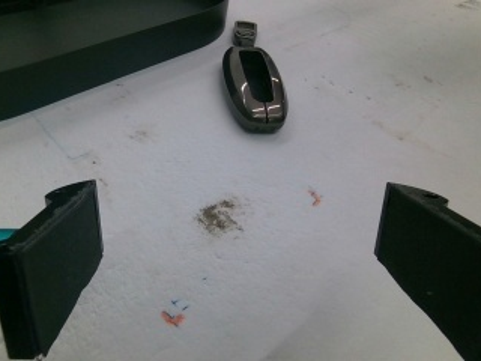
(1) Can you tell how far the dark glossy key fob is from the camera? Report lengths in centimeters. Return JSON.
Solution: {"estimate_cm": 21.3}
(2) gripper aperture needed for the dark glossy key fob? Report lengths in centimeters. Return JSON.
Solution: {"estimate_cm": 3.9}
